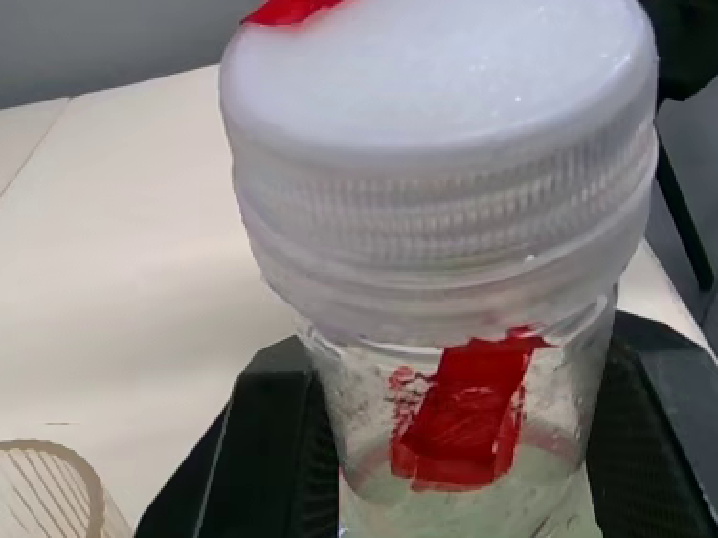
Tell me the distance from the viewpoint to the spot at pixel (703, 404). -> Roughly 2.6 inches from the viewpoint.
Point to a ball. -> I don't see a ball.
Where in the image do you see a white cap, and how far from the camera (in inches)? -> (441, 100), 2.3 inches
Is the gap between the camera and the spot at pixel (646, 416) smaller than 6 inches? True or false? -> true
